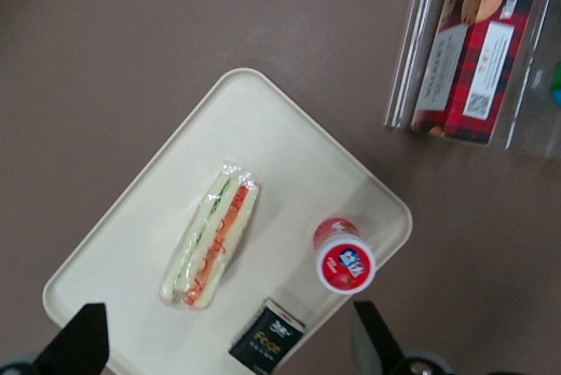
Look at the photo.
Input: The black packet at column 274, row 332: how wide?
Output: 5.1 centimeters
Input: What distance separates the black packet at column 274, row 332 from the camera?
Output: 45.3 centimeters
